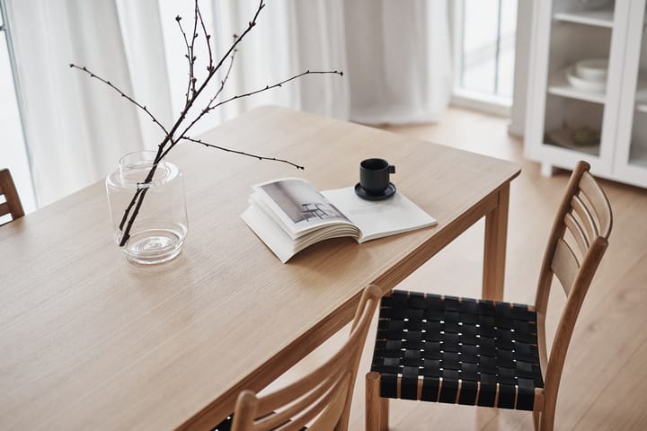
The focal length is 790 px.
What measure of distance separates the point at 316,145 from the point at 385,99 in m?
2.13

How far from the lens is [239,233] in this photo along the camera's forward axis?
1.86 meters

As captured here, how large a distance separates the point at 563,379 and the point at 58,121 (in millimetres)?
1992

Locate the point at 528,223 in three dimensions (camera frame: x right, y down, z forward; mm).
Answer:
(846, 31, 3246)

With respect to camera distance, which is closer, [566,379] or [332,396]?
[332,396]

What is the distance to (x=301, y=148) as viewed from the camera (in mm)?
2268

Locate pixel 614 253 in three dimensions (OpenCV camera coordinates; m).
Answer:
(1.10, 0.14, 2.99)

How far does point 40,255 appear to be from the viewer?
179 cm

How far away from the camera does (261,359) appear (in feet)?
4.76

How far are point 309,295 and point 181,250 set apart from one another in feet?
1.16

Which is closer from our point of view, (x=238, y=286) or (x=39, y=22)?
(x=238, y=286)

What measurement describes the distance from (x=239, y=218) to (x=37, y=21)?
133 centimetres

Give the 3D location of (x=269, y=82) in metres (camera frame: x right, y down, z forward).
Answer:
(-0.26, -0.64, 3.76)

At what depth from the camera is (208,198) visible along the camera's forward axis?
2021 millimetres

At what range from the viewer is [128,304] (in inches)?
63.5

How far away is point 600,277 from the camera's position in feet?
9.37

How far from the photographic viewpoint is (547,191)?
3.48 m

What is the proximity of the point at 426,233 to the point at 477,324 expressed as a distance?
0.92 feet

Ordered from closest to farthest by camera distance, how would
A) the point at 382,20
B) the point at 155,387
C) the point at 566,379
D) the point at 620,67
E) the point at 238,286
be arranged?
1. the point at 155,387
2. the point at 238,286
3. the point at 566,379
4. the point at 620,67
5. the point at 382,20

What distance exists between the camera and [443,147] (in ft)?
7.39

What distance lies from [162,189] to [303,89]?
7.52ft

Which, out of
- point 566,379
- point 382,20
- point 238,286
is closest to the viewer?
point 238,286

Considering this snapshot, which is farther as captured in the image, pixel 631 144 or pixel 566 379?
pixel 631 144
